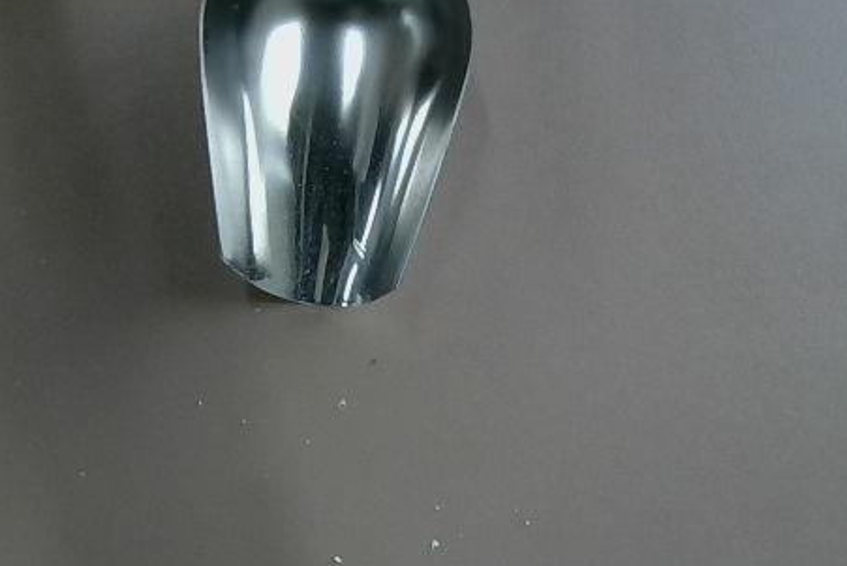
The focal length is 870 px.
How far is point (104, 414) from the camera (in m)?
0.344
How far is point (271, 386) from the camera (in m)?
0.346
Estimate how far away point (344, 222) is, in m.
0.326
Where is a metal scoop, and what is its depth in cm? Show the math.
Position in the image: (333, 8)
Edges: (203, 84), (462, 84)
Span in the image = 462 - 203 = 259 px
Real span ~ 9.2 cm
Depth = focal length * real span / span in the image = 870 * 9.2 / 259 = 30.9 cm
